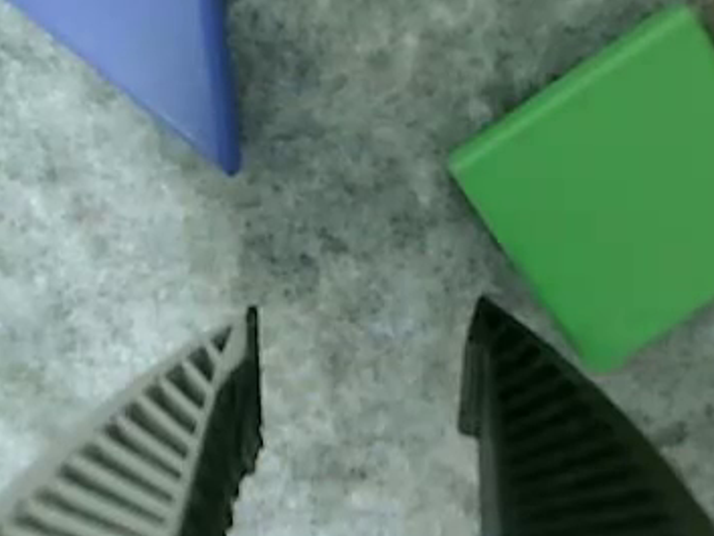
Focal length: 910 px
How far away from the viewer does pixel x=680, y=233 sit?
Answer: That's 12.0 cm.
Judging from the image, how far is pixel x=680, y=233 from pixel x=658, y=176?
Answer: Roughly 0.8 cm.
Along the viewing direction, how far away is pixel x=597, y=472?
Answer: Somewhere near 9.6 cm.
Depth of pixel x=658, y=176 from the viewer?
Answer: It's roughly 11.8 cm from the lens.
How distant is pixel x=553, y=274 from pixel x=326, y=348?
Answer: Approximately 3.5 cm.
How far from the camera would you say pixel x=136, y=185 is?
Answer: Somewhere near 12.8 cm.
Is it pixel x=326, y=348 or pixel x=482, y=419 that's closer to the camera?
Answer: Pixel x=482, y=419.
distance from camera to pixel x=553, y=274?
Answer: The depth is 12.1 cm.
